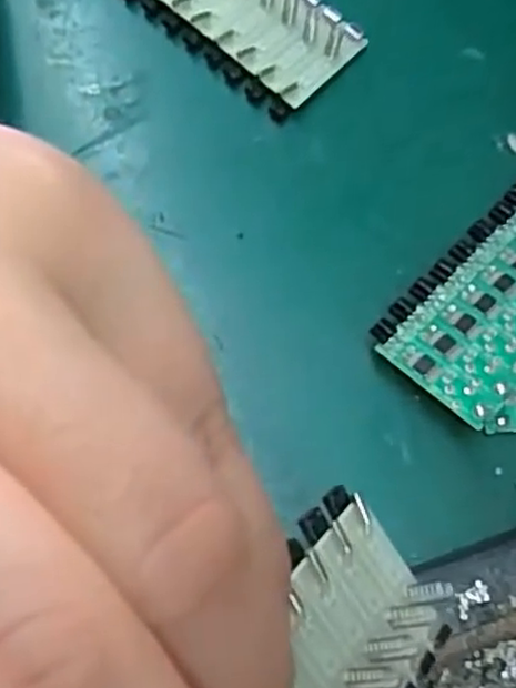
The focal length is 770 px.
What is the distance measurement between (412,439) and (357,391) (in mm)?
19

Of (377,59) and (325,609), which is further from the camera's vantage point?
(377,59)

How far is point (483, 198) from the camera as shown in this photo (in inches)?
8.42

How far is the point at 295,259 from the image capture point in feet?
0.691

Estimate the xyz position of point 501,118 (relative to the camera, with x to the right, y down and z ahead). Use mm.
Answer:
(69, -63, 230)

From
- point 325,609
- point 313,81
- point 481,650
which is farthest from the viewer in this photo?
point 313,81

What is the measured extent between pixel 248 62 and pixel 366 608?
156 mm

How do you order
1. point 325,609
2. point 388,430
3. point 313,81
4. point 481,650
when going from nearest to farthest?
1. point 325,609
2. point 481,650
3. point 388,430
4. point 313,81

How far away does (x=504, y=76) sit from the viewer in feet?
0.769

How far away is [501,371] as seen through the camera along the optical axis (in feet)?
0.620

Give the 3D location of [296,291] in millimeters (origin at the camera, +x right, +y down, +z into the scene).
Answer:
(10, -13, 207)

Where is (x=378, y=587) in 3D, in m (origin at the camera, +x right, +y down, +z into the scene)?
(0.022, 0.045, 0.136)

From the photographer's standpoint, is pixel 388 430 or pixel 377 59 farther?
pixel 377 59

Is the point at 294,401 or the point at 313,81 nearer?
the point at 294,401

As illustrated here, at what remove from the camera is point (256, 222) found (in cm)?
21.4

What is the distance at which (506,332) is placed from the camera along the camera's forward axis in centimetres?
19.4

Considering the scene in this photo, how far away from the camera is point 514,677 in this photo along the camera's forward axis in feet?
0.562

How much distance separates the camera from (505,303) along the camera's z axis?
0.198m

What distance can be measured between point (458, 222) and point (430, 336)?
3.6cm

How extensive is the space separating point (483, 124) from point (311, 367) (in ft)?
0.292

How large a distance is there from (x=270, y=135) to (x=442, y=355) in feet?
0.265

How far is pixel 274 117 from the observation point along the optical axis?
8.83 inches

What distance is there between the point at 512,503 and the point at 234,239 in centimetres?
10.0
